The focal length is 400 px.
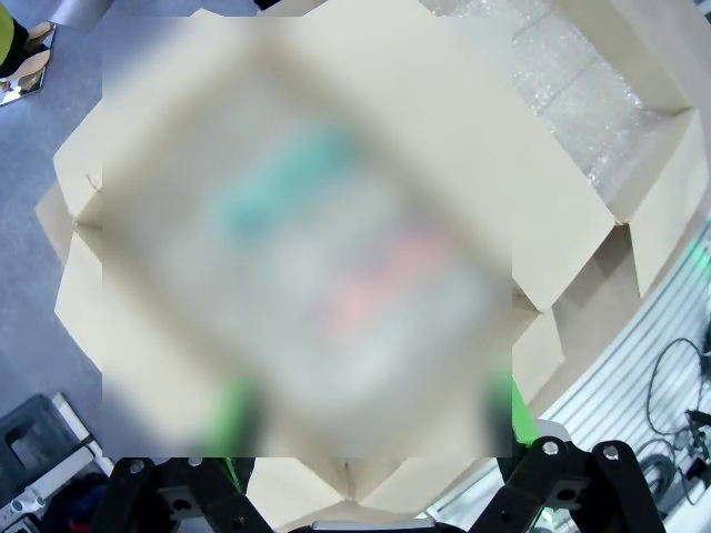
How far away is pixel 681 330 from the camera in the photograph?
61.0cm

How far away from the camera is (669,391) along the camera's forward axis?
608mm

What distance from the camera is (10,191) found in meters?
1.196

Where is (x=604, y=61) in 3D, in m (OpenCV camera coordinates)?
(0.341, -0.288, 0.420)

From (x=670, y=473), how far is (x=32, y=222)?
2.148 metres

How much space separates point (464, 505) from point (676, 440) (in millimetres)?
533

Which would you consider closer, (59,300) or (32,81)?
(59,300)

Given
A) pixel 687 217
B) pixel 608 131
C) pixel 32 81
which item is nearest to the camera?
pixel 687 217

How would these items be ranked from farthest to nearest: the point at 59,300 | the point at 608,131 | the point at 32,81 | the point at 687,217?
1. the point at 32,81
2. the point at 608,131
3. the point at 59,300
4. the point at 687,217

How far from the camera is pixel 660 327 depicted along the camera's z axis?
60.5 centimetres

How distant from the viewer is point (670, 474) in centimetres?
60.2

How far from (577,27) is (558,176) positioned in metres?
0.295

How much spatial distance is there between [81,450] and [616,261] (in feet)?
5.468

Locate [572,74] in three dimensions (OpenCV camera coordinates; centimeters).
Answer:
(28.5, -25.9, 42.9)

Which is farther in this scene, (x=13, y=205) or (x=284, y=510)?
(x=13, y=205)

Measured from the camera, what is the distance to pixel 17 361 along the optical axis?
1.204m

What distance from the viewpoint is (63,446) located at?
3.818 feet

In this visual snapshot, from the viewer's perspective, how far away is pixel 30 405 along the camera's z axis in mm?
1159

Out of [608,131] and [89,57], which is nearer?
[608,131]

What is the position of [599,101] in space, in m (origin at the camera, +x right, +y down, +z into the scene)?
(0.323, -0.226, 0.430)

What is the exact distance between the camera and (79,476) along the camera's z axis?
113.3 cm

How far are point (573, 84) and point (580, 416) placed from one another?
0.526m

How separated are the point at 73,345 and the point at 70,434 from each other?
35.1cm
